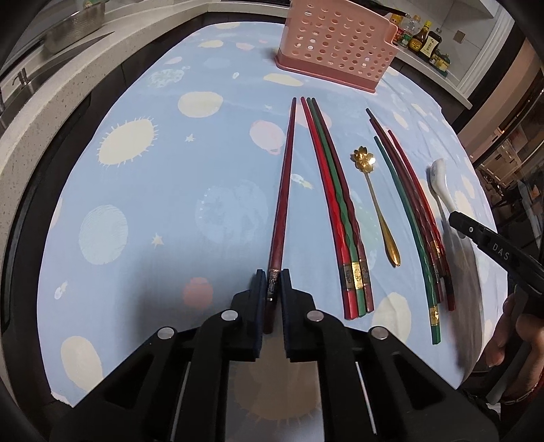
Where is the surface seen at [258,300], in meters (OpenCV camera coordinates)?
(-0.006, 0.037, 0.093)

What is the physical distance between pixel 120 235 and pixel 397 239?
0.734ft

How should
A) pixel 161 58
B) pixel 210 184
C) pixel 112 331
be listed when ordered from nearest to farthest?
1. pixel 112 331
2. pixel 210 184
3. pixel 161 58

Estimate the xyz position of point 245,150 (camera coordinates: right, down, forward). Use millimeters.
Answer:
(-23, -59, 169)

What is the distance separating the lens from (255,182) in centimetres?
15.7

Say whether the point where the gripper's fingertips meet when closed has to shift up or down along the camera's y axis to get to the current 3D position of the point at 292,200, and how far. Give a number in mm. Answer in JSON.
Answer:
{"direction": "up", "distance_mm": 50}

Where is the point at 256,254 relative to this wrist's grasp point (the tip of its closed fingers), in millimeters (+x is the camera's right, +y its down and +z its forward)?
(-10, -13, 4)

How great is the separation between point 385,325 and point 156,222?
7.24 inches

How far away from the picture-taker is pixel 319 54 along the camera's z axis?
231mm

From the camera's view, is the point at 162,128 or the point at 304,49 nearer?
the point at 162,128

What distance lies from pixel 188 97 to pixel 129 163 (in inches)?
4.02

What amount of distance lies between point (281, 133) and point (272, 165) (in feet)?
0.142

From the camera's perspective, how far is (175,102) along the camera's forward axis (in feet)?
0.602

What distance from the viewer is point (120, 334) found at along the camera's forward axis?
0.302ft

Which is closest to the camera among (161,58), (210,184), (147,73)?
(210,184)

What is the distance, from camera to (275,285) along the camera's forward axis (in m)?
0.125

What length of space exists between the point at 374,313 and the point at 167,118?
0.825 ft

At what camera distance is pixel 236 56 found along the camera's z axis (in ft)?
0.827

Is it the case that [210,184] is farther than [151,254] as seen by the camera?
Yes

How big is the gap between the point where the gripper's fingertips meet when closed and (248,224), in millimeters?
38

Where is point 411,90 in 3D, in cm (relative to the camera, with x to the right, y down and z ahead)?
(37.4, -34.8, 38.7)

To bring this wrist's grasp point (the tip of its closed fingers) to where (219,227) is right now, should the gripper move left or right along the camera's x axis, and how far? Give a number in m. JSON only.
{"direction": "left", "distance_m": 0.035}

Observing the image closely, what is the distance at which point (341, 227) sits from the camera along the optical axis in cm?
15.2

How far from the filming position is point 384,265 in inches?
5.87

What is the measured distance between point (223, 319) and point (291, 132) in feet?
0.570

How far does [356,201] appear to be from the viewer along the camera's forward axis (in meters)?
0.170

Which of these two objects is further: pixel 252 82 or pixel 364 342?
pixel 252 82
